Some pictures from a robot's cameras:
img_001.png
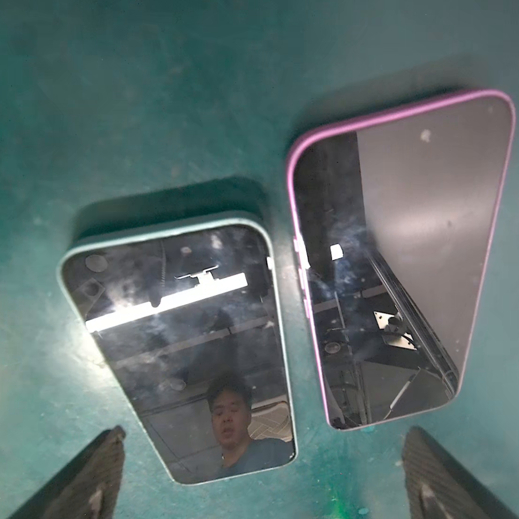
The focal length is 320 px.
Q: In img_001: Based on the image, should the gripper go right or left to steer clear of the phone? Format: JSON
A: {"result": "left"}
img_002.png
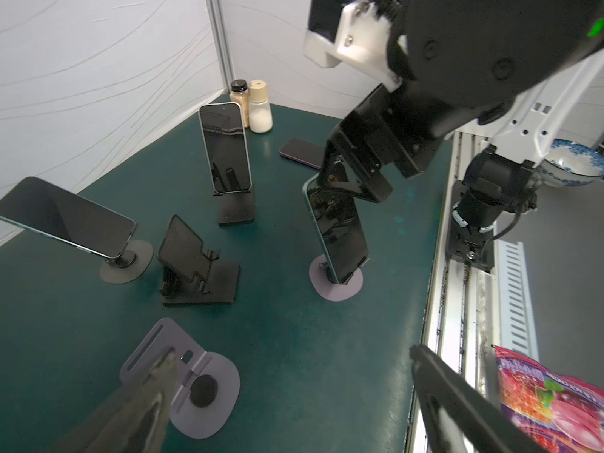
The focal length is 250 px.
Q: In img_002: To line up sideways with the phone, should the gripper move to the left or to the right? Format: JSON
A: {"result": "left"}
